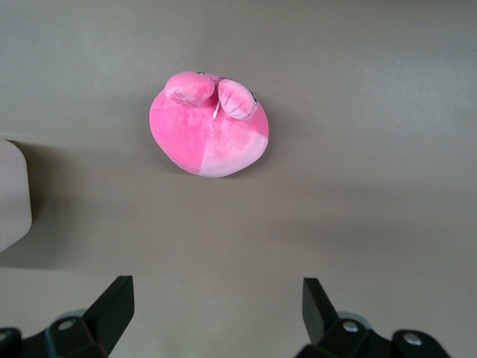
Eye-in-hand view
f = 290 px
### Is the width of the toy @ (x=209, y=123) above 20cm? (Y/N)
N

### How far back from the lens is the toy @ (x=209, y=123)?
37.8cm

